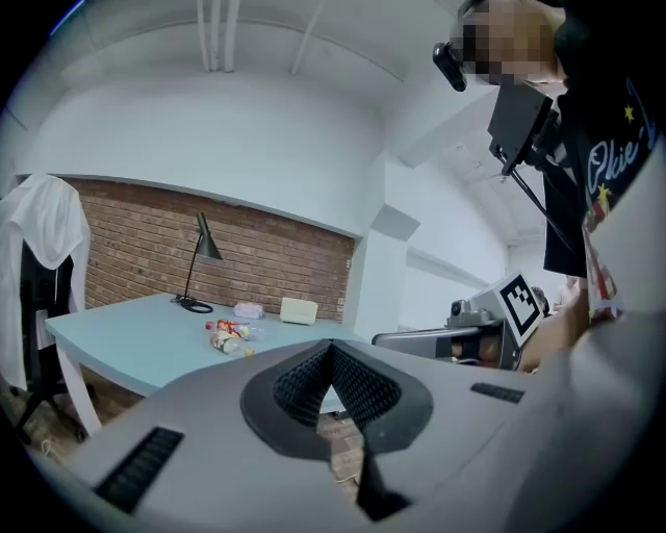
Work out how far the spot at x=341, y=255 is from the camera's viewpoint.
1.22 meters

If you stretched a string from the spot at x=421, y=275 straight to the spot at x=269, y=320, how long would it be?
1.56 meters

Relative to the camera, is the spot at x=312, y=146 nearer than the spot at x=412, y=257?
Yes

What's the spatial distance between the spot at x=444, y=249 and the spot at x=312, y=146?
1.74 meters

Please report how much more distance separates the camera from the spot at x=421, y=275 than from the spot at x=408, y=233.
0.40 meters

